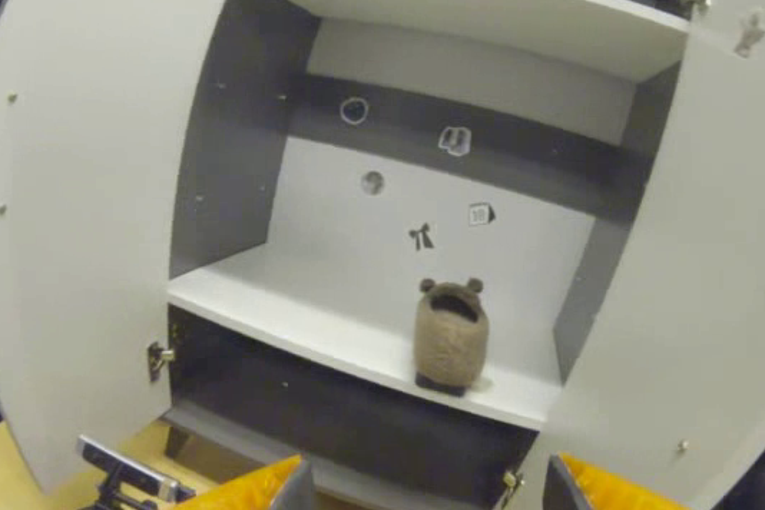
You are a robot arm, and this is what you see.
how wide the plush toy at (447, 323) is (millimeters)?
It's about 70mm across.
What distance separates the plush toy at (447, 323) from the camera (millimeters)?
Around 429mm.
